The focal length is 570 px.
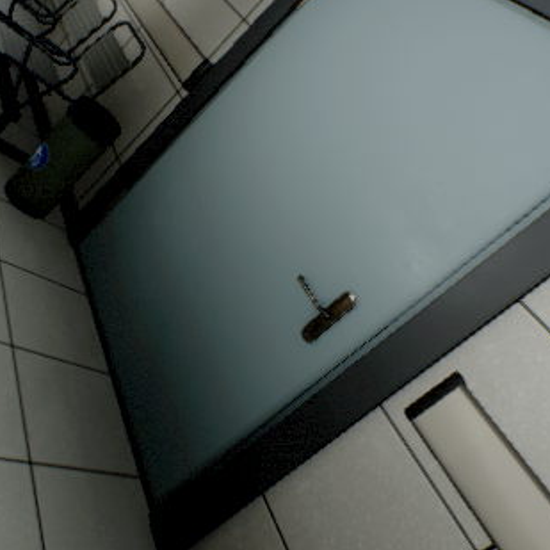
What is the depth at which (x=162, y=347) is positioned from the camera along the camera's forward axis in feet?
7.65

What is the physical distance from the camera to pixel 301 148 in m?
2.28

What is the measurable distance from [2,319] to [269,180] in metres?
1.20

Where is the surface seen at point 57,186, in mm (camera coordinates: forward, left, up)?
(2804, 1118, 456)

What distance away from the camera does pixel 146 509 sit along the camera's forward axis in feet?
6.81

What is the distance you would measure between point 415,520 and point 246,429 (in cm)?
62

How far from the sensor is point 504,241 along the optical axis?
5.63 feet

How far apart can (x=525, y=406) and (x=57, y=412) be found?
5.05 feet

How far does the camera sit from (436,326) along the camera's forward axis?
5.62 feet

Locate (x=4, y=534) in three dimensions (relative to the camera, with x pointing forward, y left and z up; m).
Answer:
(1.55, 0.77, -0.73)

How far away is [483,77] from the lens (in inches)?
76.3

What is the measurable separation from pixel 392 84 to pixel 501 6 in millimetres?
415

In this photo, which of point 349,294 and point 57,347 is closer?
point 349,294

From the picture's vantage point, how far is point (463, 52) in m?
2.02

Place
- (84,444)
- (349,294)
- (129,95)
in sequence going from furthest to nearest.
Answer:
(129,95) → (84,444) → (349,294)

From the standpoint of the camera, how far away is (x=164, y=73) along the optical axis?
3.09 meters

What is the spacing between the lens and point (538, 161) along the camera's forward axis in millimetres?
1736

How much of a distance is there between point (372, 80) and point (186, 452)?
156 cm

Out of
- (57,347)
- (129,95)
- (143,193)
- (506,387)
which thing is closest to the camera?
(506,387)

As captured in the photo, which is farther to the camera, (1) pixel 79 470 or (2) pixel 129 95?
(2) pixel 129 95

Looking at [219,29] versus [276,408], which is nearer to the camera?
[276,408]

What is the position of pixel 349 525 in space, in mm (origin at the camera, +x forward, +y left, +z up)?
(1677, -205, -719)

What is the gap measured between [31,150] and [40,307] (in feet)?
4.83
